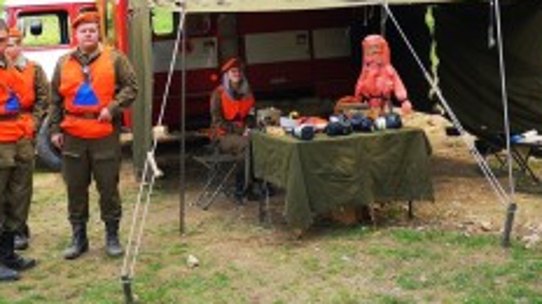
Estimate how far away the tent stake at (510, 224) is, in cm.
660.9
